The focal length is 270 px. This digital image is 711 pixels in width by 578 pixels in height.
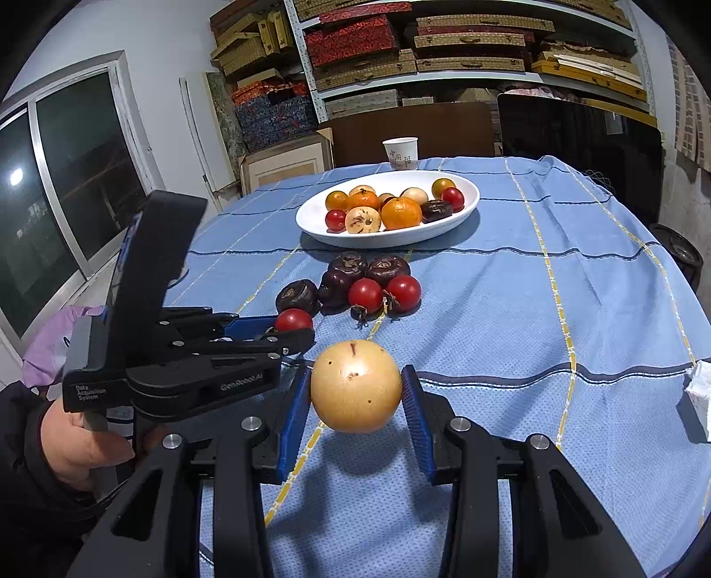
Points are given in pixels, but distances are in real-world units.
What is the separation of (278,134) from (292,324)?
1.67 meters

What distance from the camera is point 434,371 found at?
17.4 centimetres

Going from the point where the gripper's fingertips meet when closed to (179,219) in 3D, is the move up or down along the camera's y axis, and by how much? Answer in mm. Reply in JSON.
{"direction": "up", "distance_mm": 72}

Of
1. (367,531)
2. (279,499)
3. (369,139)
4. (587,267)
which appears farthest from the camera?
(369,139)

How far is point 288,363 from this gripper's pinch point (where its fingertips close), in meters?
0.10

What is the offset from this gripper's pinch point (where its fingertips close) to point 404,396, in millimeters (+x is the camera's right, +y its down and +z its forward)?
(19, 3, -20)

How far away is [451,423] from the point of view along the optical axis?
0.08 metres

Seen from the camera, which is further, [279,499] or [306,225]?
[306,225]

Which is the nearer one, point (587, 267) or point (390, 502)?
point (390, 502)

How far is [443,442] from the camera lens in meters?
0.07

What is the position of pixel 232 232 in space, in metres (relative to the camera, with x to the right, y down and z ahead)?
(-0.251, -0.141, 0.496)

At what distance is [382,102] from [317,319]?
137.5cm

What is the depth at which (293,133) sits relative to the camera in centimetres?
138.7

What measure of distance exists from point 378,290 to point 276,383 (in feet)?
0.39

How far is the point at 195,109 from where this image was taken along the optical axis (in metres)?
1.10

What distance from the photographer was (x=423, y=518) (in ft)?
0.34

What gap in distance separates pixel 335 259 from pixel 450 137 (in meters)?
1.20

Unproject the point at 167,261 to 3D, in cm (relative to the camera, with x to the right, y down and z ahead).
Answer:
(-8.0, -1.7, 9.5)

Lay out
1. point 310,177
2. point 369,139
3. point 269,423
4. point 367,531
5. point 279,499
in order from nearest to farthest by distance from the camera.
point 269,423 → point 367,531 → point 279,499 → point 310,177 → point 369,139

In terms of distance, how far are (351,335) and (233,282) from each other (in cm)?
20.6

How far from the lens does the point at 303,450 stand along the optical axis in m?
0.15

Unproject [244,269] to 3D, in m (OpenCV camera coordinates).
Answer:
(-0.156, -0.047, 0.356)

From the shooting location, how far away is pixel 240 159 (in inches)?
57.99

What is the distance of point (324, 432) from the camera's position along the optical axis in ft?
0.51

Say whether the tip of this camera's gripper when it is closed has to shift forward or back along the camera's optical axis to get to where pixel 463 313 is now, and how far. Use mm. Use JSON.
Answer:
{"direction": "forward", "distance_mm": 80}

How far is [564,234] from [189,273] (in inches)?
22.20
